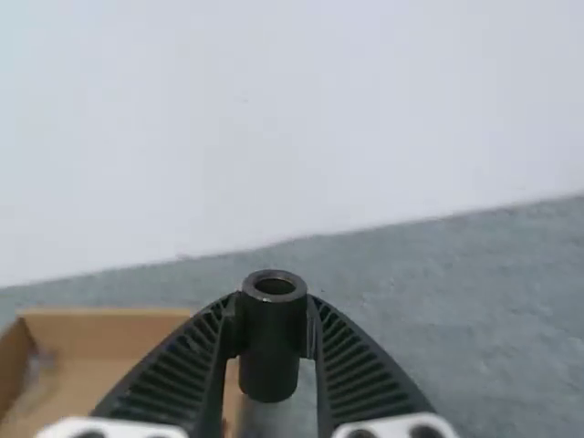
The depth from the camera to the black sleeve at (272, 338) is 4in.
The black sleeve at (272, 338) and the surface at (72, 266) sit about 14in from each other.
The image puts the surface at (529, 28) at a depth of 14in.
